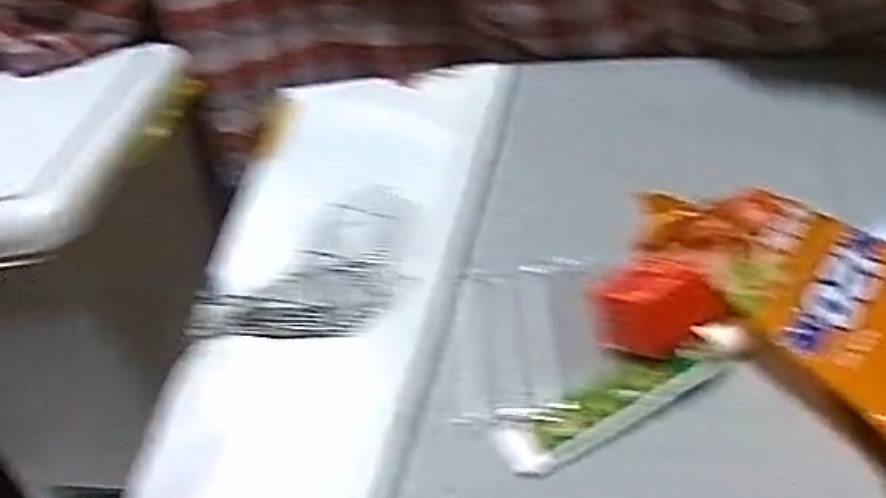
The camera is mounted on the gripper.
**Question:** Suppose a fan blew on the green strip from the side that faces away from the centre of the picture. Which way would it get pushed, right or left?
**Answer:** left

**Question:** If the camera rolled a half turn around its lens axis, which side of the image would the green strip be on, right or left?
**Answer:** left

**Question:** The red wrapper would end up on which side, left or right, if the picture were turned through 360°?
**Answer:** right

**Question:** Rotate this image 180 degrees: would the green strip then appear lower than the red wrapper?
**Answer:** no

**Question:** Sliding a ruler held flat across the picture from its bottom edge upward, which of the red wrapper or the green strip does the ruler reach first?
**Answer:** the green strip

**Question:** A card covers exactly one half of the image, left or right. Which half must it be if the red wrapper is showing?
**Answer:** left

